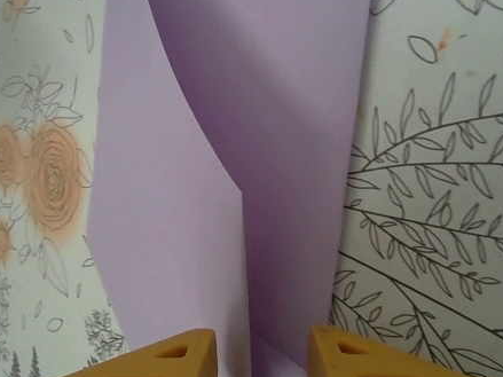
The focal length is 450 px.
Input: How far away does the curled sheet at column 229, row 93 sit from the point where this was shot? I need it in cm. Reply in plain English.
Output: It's 11.7 centimetres away.
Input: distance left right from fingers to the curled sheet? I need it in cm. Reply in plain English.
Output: Roughly 0.8 centimetres left for the curled sheet.
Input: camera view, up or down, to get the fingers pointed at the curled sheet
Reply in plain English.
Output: Needs to go up.
